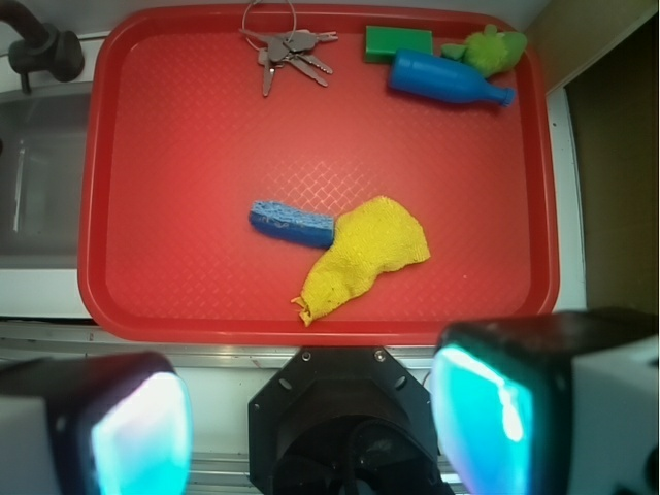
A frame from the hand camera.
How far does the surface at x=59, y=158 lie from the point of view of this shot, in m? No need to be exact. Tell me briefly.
The camera is separated from the surface at x=59, y=158 by 0.30 m.

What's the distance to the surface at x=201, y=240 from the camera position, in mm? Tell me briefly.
From the viewpoint of this photo, the surface at x=201, y=240 is 292 mm away.

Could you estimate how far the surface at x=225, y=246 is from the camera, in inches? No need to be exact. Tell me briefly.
From the viewpoint of this photo, the surface at x=225, y=246 is 11 in away.

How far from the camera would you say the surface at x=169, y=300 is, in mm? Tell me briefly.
From the lens, the surface at x=169, y=300 is about 288 mm away.

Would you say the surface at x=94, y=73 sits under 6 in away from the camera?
nope

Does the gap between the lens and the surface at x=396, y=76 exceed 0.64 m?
nope

